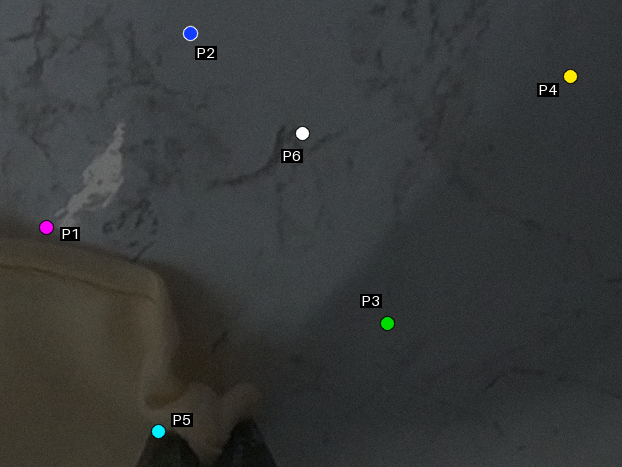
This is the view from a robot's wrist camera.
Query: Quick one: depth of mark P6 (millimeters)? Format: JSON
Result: {"answer_mm": 127}
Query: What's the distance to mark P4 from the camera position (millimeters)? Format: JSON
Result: {"answer_mm": 125}
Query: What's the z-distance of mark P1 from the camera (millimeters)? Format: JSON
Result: {"answer_mm": 132}
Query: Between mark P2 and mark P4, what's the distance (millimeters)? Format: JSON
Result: {"answer_mm": 51}
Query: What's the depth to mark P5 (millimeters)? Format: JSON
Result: {"answer_mm": 136}
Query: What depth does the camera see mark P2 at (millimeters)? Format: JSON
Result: {"answer_mm": 120}
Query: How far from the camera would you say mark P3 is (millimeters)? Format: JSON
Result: {"answer_mm": 141}
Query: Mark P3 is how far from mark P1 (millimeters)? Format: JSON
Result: {"answer_mm": 54}
